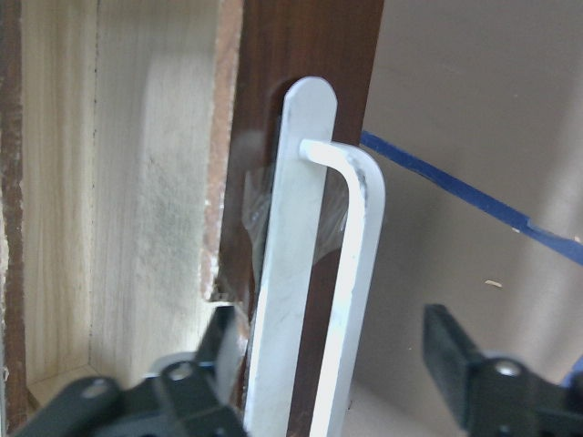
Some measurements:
Tell me how far into the scene the spot at (434, 249) sits, measured from the camera. Use centimetres.
=> 28 cm
Camera-to-spot at (472, 380) range, in centimetres?
=> 11 cm
distance from the spot at (117, 94) to the spot at (291, 409), in centimetres?
=> 23 cm
What distance separates the spot at (504, 107) from the spot at (475, 304), in centimetres?
=> 12 cm
does the spot at (504, 107) sit closer to the lens than the spot at (337, 194) does
(yes/no)
=> No
What's the depth of the spot at (291, 409) in this frame, in centimetres?
=> 18 cm
What distance is the spot at (475, 304) from the camera at, in centimetres?
=> 26 cm
What is the true 3D distance from the spot at (472, 380) to the spot at (434, 249), in centimetres?
=> 18 cm
